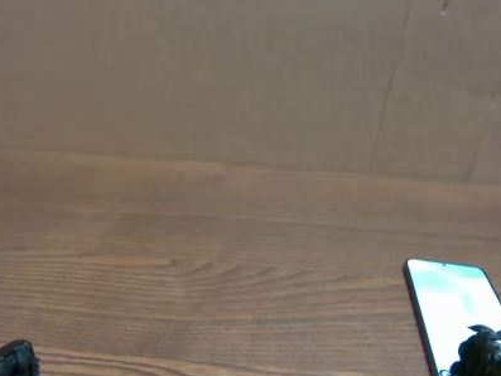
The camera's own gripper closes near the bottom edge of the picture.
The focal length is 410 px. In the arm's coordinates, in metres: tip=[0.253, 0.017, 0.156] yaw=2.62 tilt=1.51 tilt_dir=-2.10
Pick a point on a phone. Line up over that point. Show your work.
Phone: pixel (453, 294)
Where the gripper would land: below the image
Gap right in the image: about 0.208 m
Gap up in the image: about 0.219 m
Image right, in the arm's axes = (cos(yaw), sin(yaw)) = (cos(2.62), sin(2.62)) = (-0.867, 0.498)
Image up, in the arm's axes = (-sin(yaw), cos(yaw)) = (-0.498, -0.867)
Move = gap right * image right + gap up * image up = 0.208 * (-0.867, 0.498) + 0.219 * (-0.498, -0.867) = (-0.289, -0.086) m
New position = tip + move = (0.253, 0.017) + (-0.289, -0.086) = (-0.036, -0.069) m
Length of the move = sqrt((-0.289)^2 + (-0.086)^2) = 0.302 m
Lined up already (within 0.02 m)? 0.302 >= 0.02, so no
